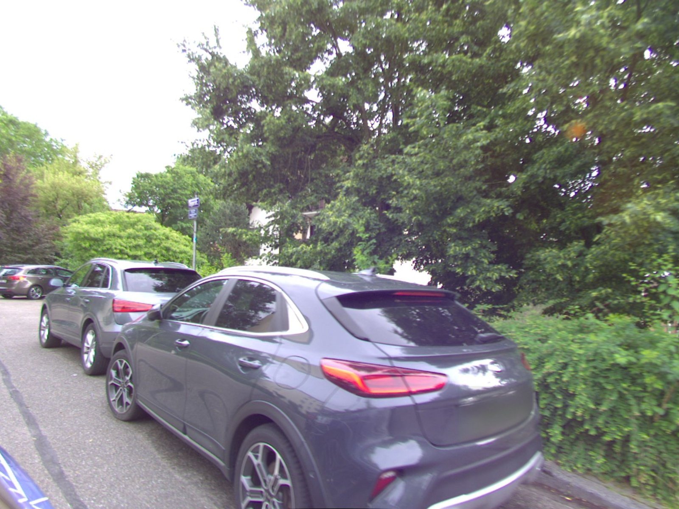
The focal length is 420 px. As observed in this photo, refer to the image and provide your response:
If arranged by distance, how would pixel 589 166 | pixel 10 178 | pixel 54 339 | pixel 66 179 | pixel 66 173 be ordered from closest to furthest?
1. pixel 589 166
2. pixel 54 339
3. pixel 10 178
4. pixel 66 179
5. pixel 66 173

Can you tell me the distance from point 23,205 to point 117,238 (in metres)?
16.5

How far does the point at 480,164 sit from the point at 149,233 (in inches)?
709

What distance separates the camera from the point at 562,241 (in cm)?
645

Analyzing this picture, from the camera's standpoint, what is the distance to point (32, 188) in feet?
103

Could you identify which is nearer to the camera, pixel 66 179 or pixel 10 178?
pixel 10 178

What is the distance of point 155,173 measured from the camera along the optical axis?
37.4m

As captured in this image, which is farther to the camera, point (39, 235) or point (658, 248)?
point (39, 235)

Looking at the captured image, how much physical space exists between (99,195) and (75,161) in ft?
21.1

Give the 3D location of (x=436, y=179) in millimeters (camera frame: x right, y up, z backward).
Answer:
(1584, 1191, -6862)

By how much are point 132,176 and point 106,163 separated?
368cm

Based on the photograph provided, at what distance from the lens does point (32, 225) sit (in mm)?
29748

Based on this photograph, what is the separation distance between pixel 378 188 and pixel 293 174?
4.61m

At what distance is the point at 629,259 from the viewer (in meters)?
4.71

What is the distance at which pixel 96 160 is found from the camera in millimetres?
39393

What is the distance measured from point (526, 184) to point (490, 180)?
97cm

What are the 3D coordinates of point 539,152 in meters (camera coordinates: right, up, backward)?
(3.10, 1.54, -6.56)

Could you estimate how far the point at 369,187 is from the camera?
25.0 ft

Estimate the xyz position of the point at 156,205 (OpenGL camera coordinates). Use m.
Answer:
(-15.91, 4.14, -36.98)

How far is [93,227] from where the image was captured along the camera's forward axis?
20036 mm

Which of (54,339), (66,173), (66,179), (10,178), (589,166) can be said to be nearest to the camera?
(589,166)

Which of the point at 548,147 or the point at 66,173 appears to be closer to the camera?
the point at 548,147

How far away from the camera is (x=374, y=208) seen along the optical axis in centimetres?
723
